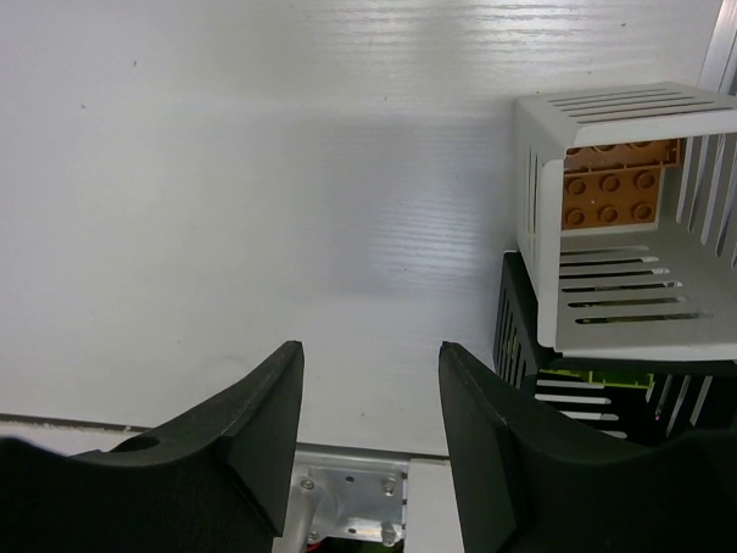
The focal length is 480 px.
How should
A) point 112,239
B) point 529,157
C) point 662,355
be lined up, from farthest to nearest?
point 112,239 > point 529,157 > point 662,355

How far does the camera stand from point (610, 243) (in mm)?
247

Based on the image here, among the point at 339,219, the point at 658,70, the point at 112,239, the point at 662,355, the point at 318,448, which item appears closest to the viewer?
the point at 662,355

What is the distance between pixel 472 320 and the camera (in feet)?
0.961

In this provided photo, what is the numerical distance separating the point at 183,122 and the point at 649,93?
22.8 cm

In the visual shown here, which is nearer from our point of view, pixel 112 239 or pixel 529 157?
pixel 529 157

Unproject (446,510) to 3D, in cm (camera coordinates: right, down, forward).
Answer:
(6.1, 18.3, 36.7)

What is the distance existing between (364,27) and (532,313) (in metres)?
0.155

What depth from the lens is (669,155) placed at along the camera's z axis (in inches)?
8.84

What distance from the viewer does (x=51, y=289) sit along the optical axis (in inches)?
12.75

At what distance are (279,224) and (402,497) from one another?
0.223 m

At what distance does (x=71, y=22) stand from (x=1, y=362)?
25.8 centimetres

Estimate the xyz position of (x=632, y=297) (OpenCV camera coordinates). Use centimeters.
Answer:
(11.2, 0.9, 19.9)

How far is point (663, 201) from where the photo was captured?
240 millimetres

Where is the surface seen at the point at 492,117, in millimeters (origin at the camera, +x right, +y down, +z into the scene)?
(62, -79, 239)

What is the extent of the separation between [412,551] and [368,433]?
0.431 feet

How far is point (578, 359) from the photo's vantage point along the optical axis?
6.76 inches

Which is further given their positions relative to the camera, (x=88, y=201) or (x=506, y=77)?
(x=88, y=201)

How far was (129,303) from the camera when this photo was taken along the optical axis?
0.321m

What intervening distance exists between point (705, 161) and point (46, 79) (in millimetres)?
329

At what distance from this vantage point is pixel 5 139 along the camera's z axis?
279 millimetres

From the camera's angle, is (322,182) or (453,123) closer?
(453,123)

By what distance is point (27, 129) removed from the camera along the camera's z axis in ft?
0.900
